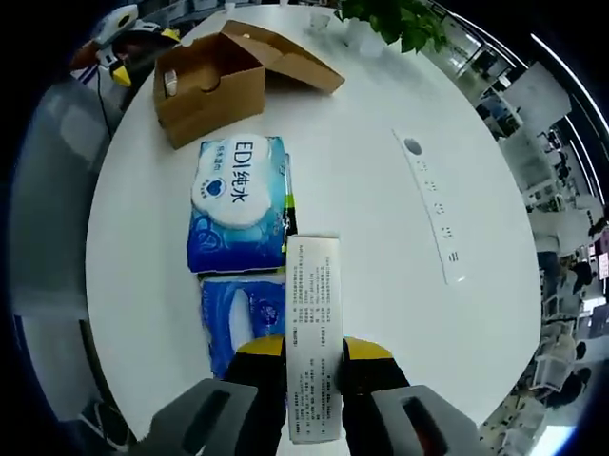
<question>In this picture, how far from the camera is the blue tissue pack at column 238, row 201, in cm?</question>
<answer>15.8 cm</answer>
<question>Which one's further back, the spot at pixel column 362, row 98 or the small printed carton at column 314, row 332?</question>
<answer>The spot at pixel column 362, row 98</answer>
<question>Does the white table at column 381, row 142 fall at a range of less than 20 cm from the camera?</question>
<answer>No</answer>
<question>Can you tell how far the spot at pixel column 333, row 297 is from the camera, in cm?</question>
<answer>9.3 cm</answer>
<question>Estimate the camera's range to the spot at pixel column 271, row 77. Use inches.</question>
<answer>11.5 in</answer>
